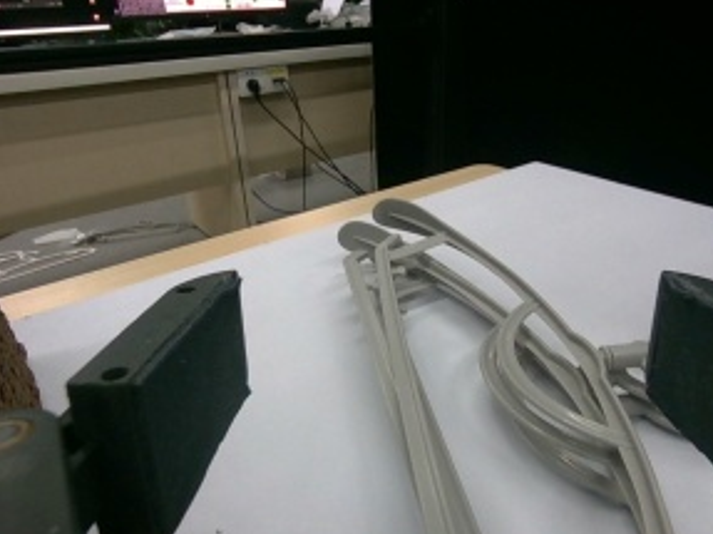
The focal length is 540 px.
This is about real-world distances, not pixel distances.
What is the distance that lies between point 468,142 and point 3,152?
118.7cm

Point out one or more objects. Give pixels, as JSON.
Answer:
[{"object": "grey hangers", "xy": [513, 371]}]

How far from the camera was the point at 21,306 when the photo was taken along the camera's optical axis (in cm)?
47.9

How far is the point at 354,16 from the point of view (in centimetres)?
218.6

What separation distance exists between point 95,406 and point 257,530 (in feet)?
0.673

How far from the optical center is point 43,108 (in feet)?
4.699

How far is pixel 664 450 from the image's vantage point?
26.2cm

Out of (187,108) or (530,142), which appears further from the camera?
(187,108)

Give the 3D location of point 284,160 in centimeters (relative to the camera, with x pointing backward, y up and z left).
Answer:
(-186.1, 36.4, 23.9)

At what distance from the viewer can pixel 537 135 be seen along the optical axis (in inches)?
48.28

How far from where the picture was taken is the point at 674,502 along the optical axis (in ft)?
0.774

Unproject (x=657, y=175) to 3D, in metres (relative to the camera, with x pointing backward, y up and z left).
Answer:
(-0.977, 0.175, -0.573)

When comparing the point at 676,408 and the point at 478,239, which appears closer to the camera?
the point at 676,408

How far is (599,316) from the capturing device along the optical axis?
14.63 inches

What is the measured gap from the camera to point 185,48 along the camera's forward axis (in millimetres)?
1583

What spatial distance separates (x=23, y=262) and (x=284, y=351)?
82.72 inches

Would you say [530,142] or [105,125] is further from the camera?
[105,125]

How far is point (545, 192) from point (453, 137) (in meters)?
0.928
